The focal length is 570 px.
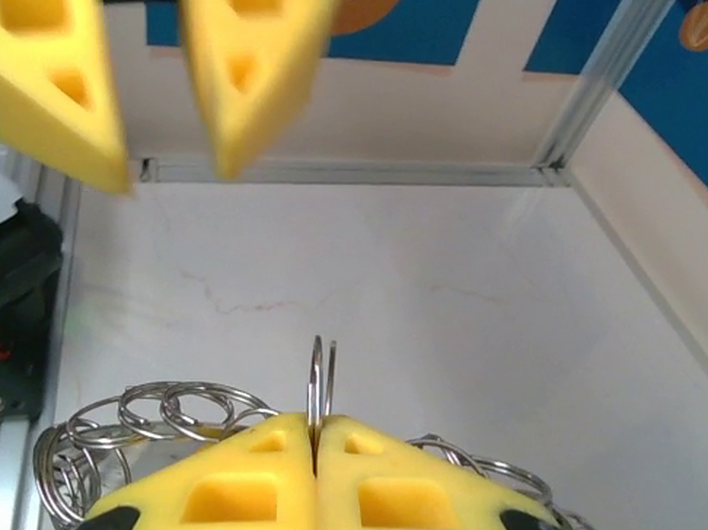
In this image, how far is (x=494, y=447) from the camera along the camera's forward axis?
568 mm

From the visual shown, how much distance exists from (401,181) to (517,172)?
215mm

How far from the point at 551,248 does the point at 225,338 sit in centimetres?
45.9

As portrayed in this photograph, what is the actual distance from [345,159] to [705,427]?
0.565 metres

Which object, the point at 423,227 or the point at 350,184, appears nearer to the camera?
the point at 423,227

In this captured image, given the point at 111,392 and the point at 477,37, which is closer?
the point at 111,392

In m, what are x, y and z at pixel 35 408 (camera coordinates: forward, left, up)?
(0.473, 0.272, -0.123)

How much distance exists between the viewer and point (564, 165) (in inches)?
37.94

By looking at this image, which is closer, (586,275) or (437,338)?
(437,338)

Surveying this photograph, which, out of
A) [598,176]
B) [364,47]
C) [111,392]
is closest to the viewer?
[111,392]

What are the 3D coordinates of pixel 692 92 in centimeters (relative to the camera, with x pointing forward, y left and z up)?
(74.1, -42.6, 21.8)

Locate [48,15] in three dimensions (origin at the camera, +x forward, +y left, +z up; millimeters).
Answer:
(89, 50, 41)

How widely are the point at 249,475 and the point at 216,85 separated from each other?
0.061 metres

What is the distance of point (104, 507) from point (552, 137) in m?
0.972

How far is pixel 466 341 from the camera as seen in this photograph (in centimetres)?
64.7

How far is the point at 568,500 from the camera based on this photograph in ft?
1.808

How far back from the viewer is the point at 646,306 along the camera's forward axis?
75.5 centimetres

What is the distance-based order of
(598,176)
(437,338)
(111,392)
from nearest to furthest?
(111,392), (437,338), (598,176)

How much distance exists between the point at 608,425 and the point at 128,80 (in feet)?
2.220

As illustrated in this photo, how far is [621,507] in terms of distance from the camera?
0.560 m

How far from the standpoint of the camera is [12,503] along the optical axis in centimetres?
43.1

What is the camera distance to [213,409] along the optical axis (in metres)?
0.522

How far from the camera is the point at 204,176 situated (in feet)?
2.426
